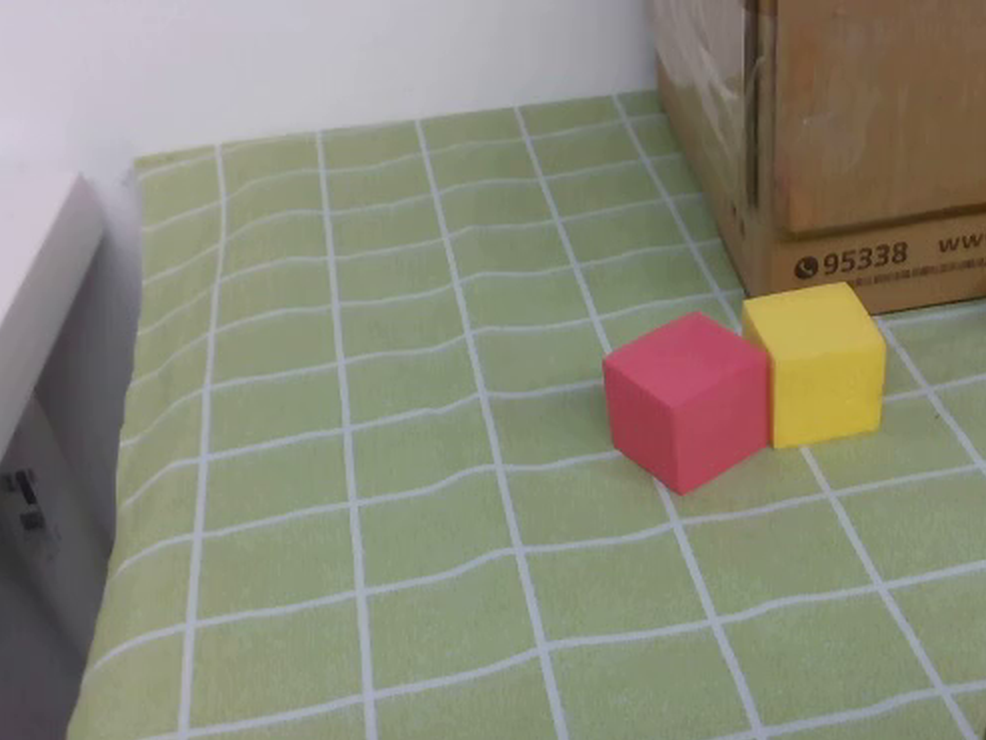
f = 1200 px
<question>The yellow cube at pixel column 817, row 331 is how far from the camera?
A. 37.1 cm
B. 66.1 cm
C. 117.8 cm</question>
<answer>A</answer>
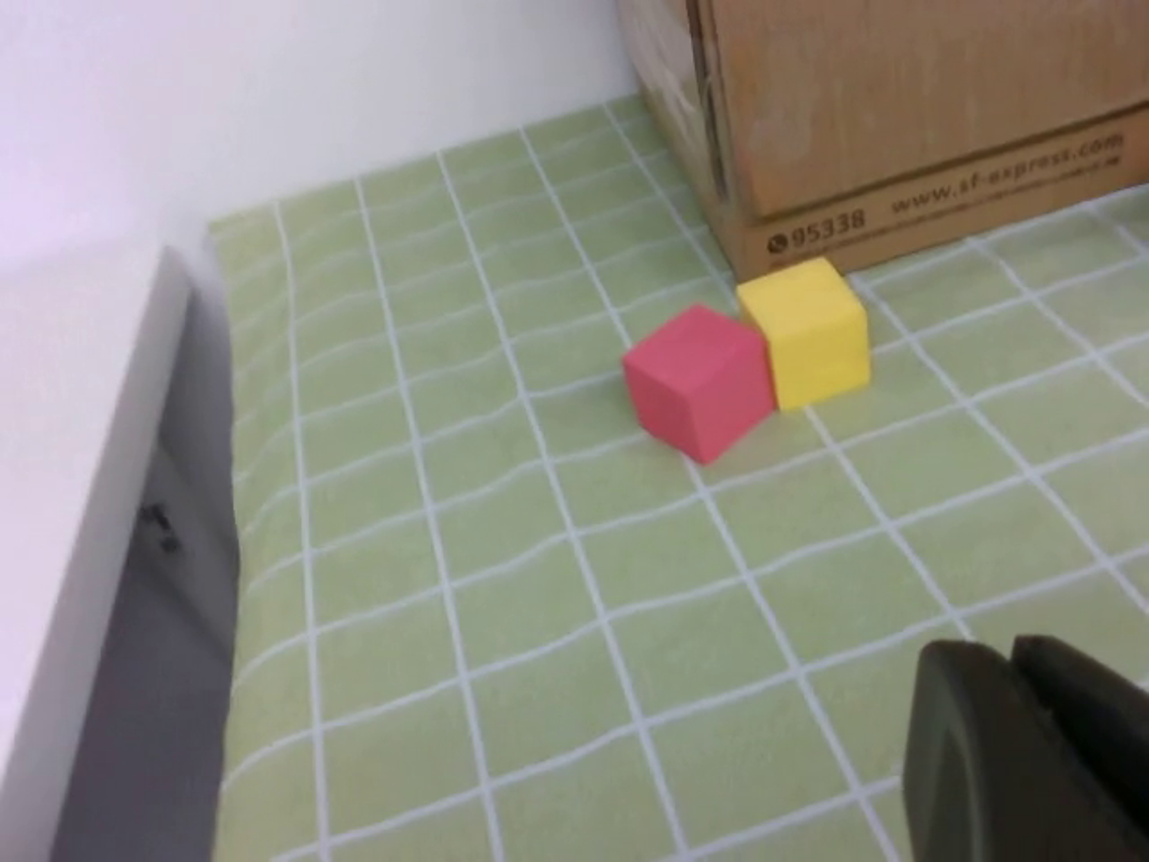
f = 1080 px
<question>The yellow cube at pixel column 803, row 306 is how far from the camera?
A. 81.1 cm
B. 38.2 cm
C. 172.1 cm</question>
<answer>B</answer>
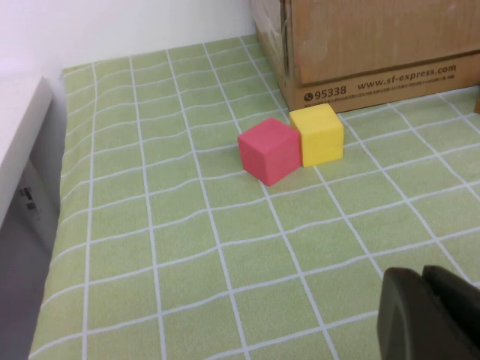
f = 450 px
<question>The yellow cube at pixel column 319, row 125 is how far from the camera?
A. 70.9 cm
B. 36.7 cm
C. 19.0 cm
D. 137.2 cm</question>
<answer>B</answer>
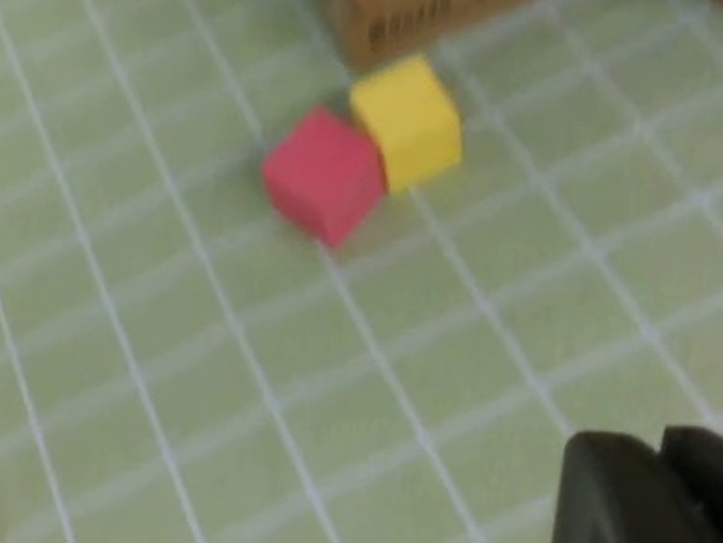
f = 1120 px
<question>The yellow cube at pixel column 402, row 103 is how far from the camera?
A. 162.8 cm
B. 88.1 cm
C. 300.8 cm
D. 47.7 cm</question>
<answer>D</answer>
